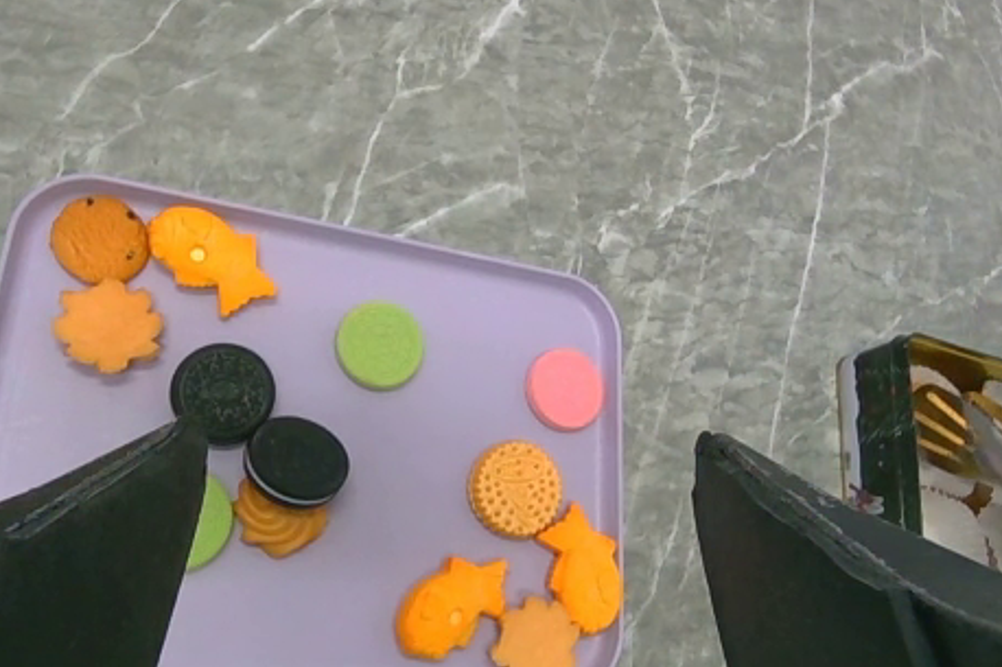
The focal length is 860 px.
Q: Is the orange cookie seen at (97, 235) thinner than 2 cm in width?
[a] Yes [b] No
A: b
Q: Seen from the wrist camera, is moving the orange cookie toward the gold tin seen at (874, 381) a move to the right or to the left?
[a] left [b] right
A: b
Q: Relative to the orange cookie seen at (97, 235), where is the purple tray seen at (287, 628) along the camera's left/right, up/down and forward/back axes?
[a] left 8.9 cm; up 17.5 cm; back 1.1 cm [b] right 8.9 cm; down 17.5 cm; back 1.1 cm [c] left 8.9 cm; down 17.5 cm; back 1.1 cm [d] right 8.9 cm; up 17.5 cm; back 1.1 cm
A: b
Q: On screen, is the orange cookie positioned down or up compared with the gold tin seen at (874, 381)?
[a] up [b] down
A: a
